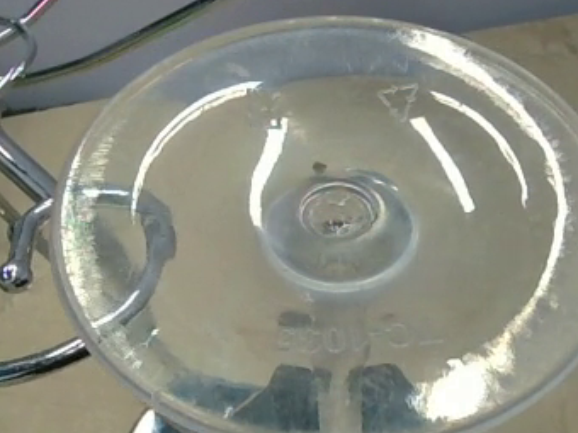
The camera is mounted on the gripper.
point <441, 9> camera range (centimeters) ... 70.4
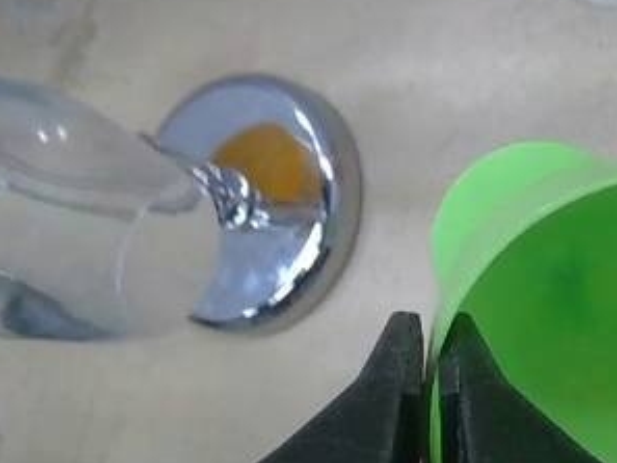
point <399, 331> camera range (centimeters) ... 13.3
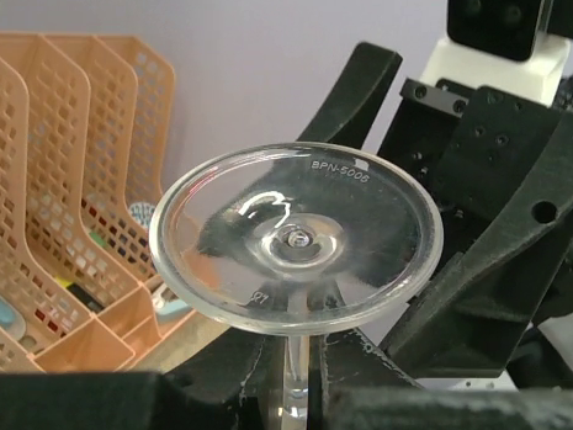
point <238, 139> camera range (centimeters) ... 75.0
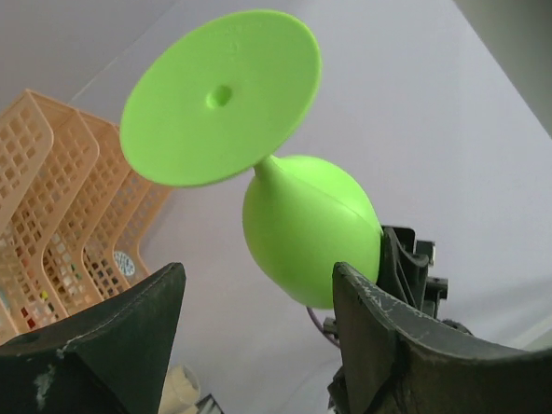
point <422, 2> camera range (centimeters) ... 71.3
